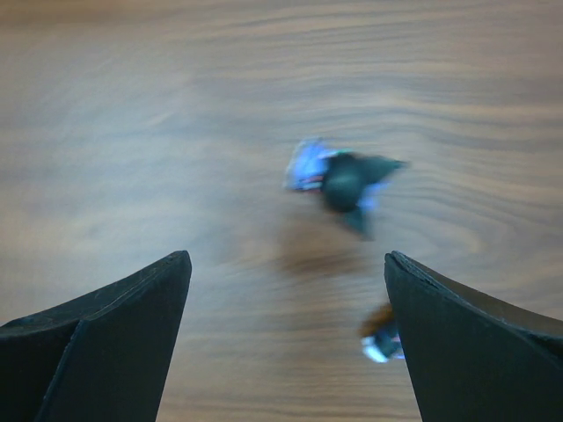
In this photo, of point (443, 177) and point (478, 304), the one closer to the camera is point (478, 304).
Along the optical axis, point (76, 251) lies beyond point (39, 404) by 17.9 centimetres.
The z-distance from the camera to point (421, 86) is 21.8 centimetres.
